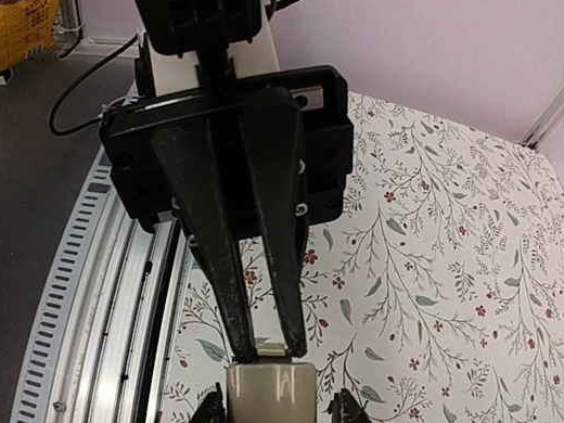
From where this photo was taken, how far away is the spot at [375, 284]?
43.3 cm
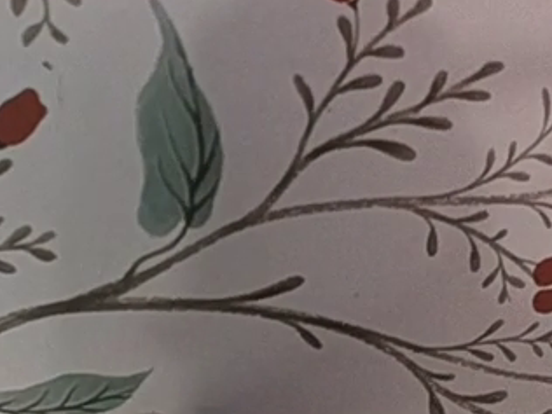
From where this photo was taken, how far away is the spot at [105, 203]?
8.4 cm
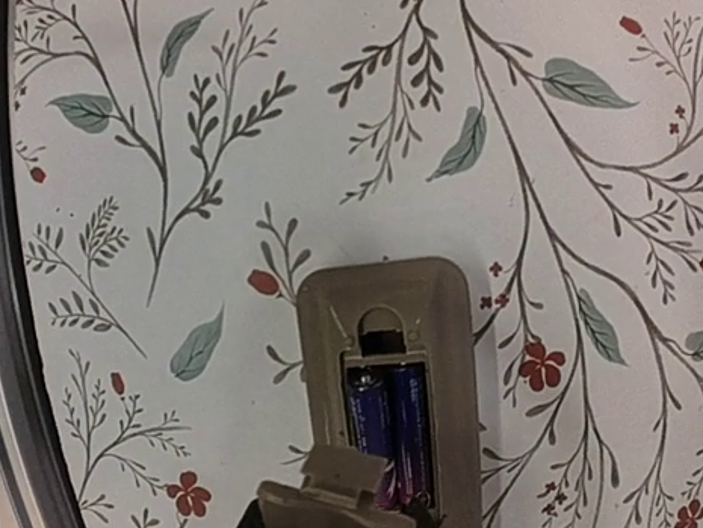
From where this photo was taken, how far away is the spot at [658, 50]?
14.0 cm
